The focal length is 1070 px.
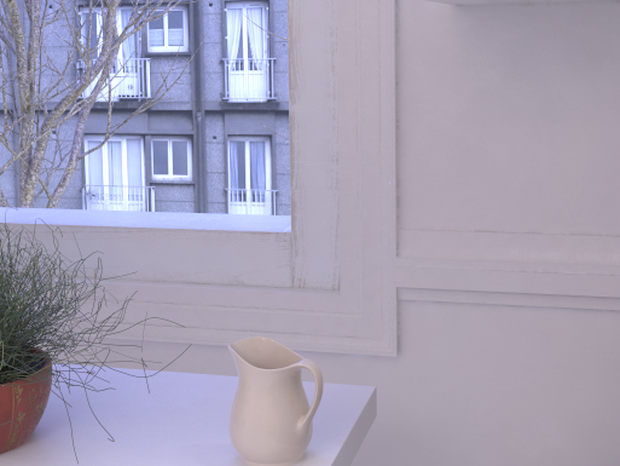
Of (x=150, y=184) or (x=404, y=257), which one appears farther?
(x=150, y=184)

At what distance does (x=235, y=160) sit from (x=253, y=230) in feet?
11.5

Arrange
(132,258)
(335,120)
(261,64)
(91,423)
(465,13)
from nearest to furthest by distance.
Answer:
(91,423) → (465,13) → (335,120) → (132,258) → (261,64)

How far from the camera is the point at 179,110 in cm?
560

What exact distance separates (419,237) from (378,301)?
0.48 ft

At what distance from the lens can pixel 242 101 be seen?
5509 millimetres

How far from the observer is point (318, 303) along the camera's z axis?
206 centimetres

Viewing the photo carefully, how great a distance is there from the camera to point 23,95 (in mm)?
4014

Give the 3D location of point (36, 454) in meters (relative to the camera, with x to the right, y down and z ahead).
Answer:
(-0.38, 0.30, 1.50)

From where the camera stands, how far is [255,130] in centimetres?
552

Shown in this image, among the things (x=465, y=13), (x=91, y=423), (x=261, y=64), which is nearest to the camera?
(x=91, y=423)

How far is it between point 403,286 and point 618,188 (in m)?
0.42

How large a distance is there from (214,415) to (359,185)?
559mm

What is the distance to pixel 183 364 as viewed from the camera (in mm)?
2156

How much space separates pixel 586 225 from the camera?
6.27ft

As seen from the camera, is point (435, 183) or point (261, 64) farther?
point (261, 64)

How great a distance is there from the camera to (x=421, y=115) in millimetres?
1947

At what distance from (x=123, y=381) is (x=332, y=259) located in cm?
49

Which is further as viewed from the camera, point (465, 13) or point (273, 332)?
point (273, 332)

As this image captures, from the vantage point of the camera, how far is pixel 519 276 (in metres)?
1.93

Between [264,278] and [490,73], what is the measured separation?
1.96ft

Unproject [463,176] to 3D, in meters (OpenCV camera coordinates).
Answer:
(0.28, -0.10, 1.95)

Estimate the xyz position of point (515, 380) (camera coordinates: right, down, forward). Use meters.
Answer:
(0.37, 0.27, 1.99)
